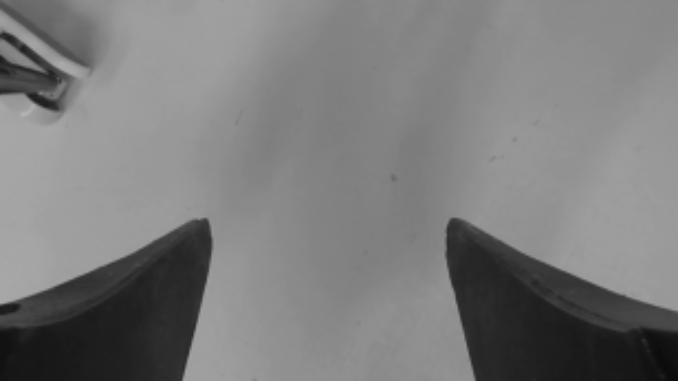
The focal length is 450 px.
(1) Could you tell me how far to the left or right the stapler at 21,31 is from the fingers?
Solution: 0.209 m left
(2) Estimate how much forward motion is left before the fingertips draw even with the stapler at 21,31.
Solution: 0.185 m
